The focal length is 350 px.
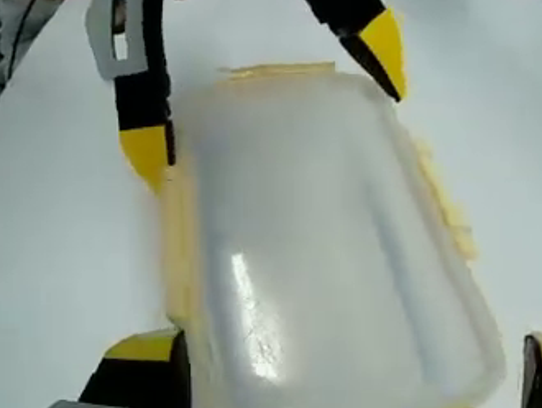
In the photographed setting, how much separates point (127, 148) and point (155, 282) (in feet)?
0.28

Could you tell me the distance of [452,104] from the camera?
0.901 ft

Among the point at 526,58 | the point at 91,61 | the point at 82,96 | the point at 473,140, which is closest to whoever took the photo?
the point at 473,140

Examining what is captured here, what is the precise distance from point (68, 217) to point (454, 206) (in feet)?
0.88

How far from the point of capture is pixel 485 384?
0.478 feet

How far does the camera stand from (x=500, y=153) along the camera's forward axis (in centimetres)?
24.4

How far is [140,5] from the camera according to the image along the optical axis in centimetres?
11.7

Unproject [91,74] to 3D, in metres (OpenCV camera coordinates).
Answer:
(-0.182, -0.119, 0.293)

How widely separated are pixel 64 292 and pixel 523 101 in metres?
0.44

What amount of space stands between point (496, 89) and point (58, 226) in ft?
1.35

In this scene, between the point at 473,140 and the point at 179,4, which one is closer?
the point at 473,140

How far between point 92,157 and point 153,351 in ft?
0.63

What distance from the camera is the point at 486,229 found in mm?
207

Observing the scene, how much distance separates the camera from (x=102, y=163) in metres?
0.24

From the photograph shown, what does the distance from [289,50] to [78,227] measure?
9.39 inches

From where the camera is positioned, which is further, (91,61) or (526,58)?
(526,58)

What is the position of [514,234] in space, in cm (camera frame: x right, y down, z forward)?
(17.1, 2.4, 20.4)

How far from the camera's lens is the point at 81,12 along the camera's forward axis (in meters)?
0.37

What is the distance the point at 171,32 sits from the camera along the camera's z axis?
328 millimetres

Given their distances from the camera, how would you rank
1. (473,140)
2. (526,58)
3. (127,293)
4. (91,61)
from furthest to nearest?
(526,58) → (91,61) → (473,140) → (127,293)

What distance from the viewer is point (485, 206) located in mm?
217

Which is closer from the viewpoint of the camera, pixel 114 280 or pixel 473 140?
pixel 114 280

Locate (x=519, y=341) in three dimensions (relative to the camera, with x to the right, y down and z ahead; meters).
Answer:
(0.148, 0.090, 0.164)
